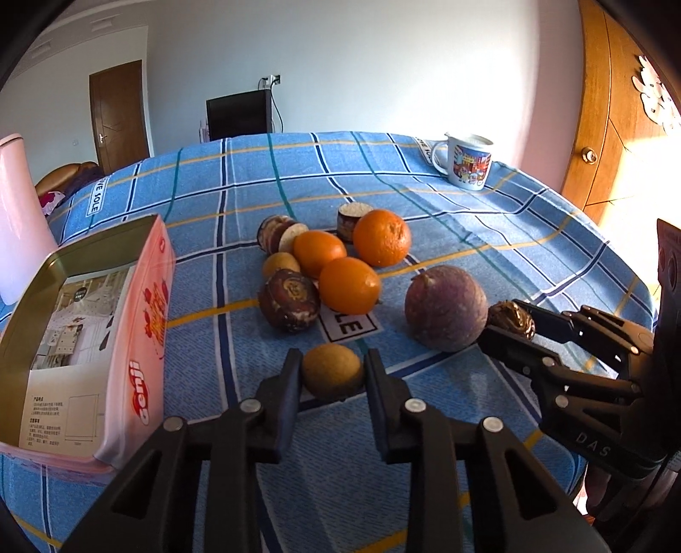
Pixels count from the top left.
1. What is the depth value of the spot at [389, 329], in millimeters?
159 mm.
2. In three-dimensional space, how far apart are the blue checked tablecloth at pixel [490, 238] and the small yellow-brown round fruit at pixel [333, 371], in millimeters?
Best guess: 255 mm.
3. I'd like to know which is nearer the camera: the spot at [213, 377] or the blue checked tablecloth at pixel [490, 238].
Looks like the spot at [213, 377].
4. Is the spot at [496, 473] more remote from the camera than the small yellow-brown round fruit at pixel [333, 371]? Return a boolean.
False
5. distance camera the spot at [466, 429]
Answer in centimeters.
Roughly 6.8 cm.
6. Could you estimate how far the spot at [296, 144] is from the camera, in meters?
Somewhere near 0.382 m.
